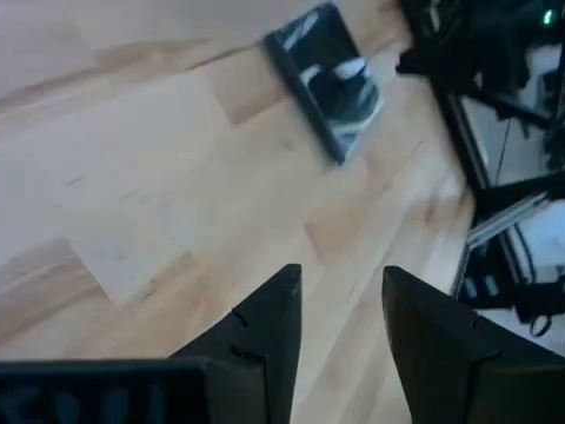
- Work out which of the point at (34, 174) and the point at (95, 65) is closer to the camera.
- the point at (34, 174)
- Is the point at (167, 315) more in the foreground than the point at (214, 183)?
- yes
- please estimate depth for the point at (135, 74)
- 0.22 metres
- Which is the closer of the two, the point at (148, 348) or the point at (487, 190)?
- the point at (148, 348)
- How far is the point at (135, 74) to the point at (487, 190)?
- 0.61 metres
